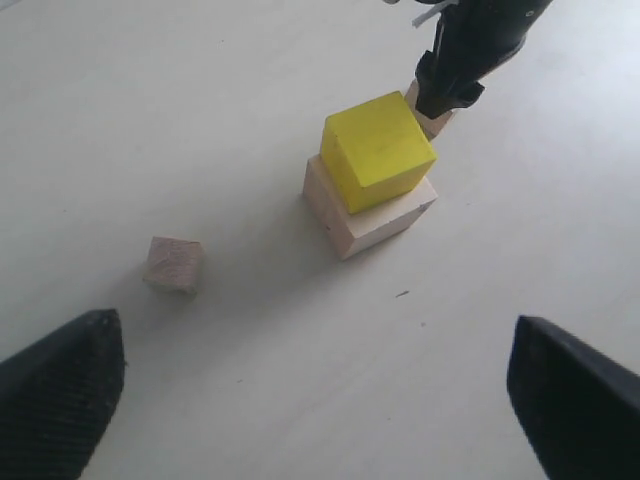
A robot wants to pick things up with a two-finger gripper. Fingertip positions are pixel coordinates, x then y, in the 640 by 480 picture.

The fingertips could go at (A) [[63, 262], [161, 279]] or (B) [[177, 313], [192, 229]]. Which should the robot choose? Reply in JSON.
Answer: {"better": "B", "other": "finger_hits_object"}

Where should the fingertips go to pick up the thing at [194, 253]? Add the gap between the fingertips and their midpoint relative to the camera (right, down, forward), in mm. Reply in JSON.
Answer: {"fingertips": [[142, 264], [212, 274]], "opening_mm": 61, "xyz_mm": [-123, 45, 433]}

